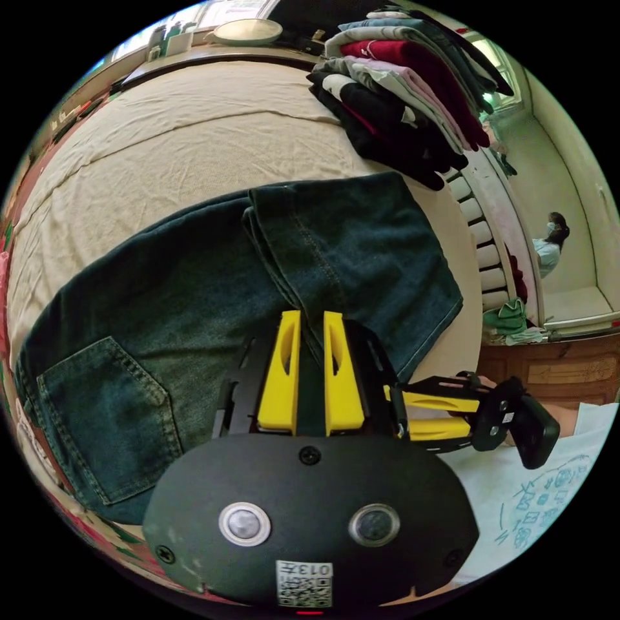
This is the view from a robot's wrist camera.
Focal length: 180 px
the spot at pixel x=173, y=336 depth (from camera)	4 in
camera range to the spot at pixel x=379, y=220	8 in
the spot at pixel x=357, y=399 depth from viewpoint	3 in
the spot at pixel x=250, y=232 camera distance	6 in
